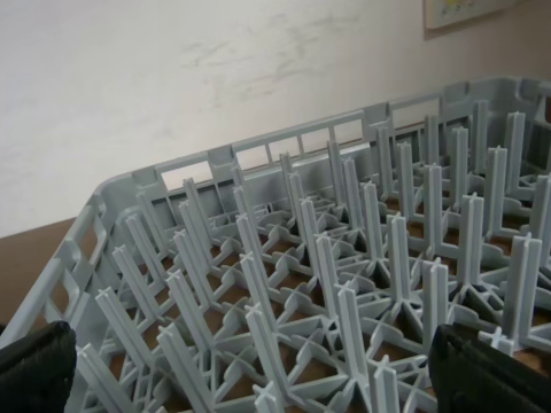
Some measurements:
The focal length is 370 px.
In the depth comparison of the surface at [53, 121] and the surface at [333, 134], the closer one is the surface at [333, 134].
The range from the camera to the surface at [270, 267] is 14.7 in.
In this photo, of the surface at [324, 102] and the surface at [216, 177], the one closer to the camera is the surface at [216, 177].
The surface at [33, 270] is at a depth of 19.4 in.
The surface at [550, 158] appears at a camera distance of 14.2 in.
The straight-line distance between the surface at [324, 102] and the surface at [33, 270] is 19.4 in.
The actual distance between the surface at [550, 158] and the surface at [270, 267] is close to 11.1 in.
